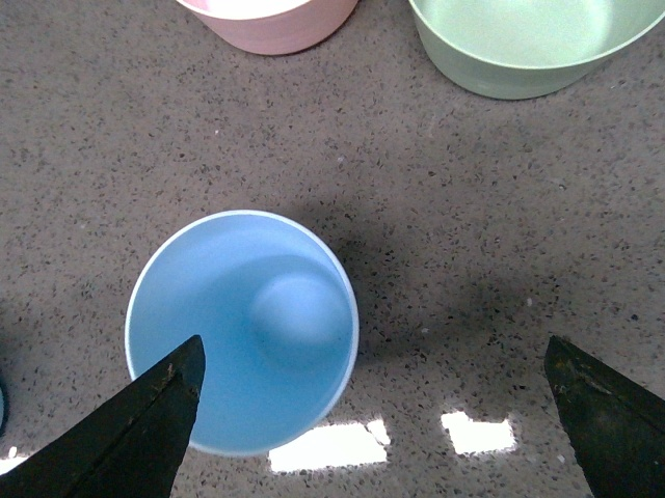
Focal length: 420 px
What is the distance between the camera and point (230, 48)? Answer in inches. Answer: About 9.0 in.
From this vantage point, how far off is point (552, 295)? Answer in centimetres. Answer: About 17.9 cm.
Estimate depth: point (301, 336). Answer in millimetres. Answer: About 193 mm.
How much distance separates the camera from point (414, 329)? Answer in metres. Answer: About 0.186 m.
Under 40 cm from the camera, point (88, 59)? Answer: Yes.
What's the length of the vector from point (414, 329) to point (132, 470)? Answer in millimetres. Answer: About 135 mm.
